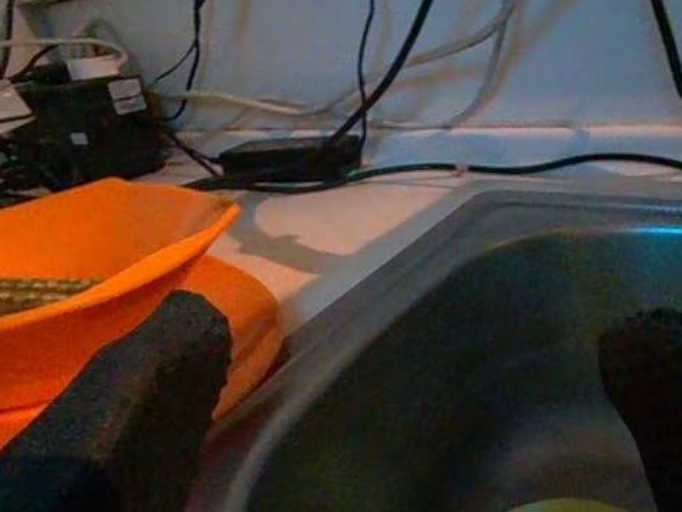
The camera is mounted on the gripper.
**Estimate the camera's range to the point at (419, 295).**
12.1in

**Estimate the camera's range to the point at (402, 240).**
14.9in

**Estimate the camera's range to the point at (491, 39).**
17.8in

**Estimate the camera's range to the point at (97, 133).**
24.6in

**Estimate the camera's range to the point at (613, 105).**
16.7in

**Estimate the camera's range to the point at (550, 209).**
15.3in

